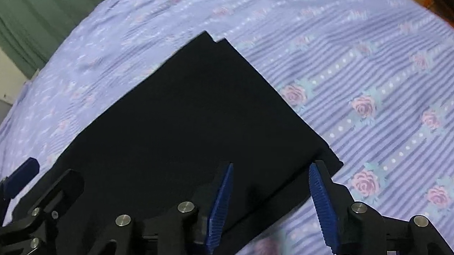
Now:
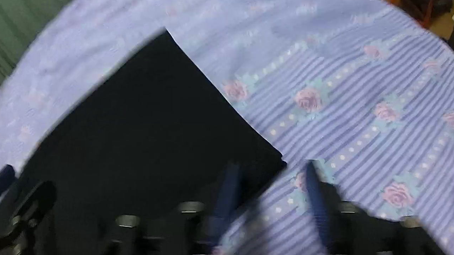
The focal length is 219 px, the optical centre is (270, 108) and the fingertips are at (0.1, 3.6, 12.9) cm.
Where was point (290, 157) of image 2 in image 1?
[347, 159]
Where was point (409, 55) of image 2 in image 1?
[451, 65]
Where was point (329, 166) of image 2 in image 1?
[382, 168]
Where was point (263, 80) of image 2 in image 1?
[321, 85]
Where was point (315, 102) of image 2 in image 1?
[370, 108]
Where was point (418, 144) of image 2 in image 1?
out of view
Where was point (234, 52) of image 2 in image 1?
[292, 58]
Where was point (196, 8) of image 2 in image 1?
[246, 10]
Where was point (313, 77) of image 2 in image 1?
[368, 85]
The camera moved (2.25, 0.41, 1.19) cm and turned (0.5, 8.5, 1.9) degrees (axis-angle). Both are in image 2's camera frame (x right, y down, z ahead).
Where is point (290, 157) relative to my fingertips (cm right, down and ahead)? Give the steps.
In image 1: (347, 159)
Lens distortion: too large to triangulate
Estimated depth ≈ 14.5 cm
Right of the camera ≈ 1.4 cm
Down from the camera ≈ 3.4 cm
From the fingertips = (right, down, depth) − fingertips = (1.4, 3.4, 14.5) − (0.1, 3.6, 12.9) = (1.3, -0.2, 1.6) cm
Would the fingertips close on that exact spot? no
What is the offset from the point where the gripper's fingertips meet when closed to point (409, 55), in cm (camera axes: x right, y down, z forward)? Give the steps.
In image 1: (451, 65)
Lens distortion: too large to triangulate
Estimated depth ≈ 18.6 cm
Right of the camera ≈ 14.2 cm
Down from the camera ≈ -5.3 cm
From the fingertips = (right, down, depth) − fingertips = (14.2, -5.3, 18.6) − (0.1, 3.6, 12.9) = (14.1, -8.9, 5.7) cm
Would the fingertips close on that exact spot? no
